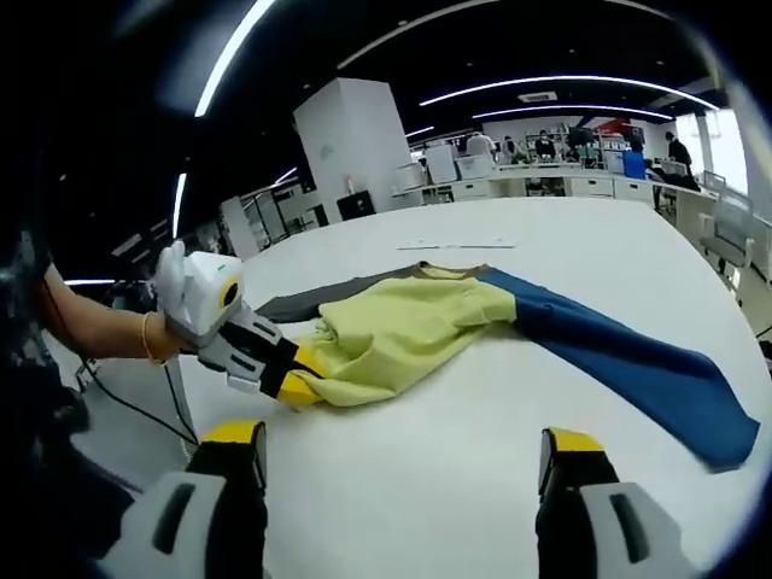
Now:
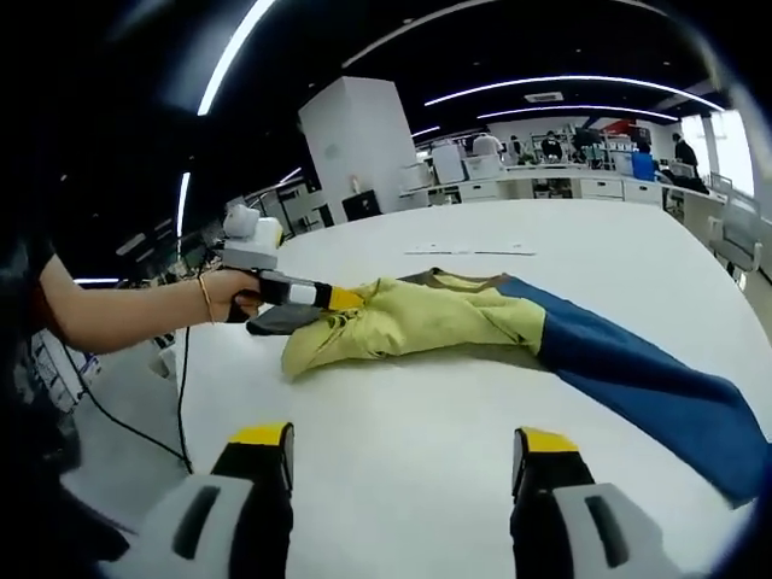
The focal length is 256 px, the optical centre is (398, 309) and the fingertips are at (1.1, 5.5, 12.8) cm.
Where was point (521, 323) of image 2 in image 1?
[496, 308]
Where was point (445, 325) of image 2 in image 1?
[430, 312]
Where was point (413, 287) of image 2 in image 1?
[400, 279]
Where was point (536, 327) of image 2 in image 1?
[509, 311]
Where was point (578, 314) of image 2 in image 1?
[549, 298]
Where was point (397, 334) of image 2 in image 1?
[384, 323]
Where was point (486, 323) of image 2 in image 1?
[467, 309]
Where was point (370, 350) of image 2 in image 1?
[361, 338]
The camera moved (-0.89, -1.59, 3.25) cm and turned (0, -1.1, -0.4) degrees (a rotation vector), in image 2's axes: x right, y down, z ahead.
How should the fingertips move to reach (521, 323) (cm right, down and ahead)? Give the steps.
Match in image 1: (496, 308)
Lens distortion: too large to triangulate
Depth by eye ≈ 21.3 cm
Right of the camera ≈ 11.2 cm
Down from the camera ≈ 1.3 cm
From the fingertips = (right, down, depth) − fingertips = (11.2, 1.3, 21.3) − (1.1, 5.5, 12.8) = (10.1, -4.2, 8.5) cm
Between the fingers? no
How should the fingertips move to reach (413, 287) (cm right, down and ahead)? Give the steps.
Match in image 1: (400, 279)
Lens distortion: small
With the camera's turn undone = (400, 279) rotated by (0, 1.1, 0.4) degrees = (405, 279)
Shift in x = 405 − 413 = -8 px, too small to triangulate
Depth by eye ≈ 29.8 cm
Right of the camera = (x − centre x) × depth ÷ focal length = (413 − 398) × 29.8 ÷ 256 = 1.7 cm
Down from the camera = (y − centre y) × depth ÷ focal length = (287 − 309) × 29.8 ÷ 256 = -2.6 cm
From the fingertips = (right, down, depth) − fingertips = (1.7, -2.6, 29.8) − (1.1, 5.5, 12.8) = (0.6, -8.1, 17.0) cm
Between the fingers? no
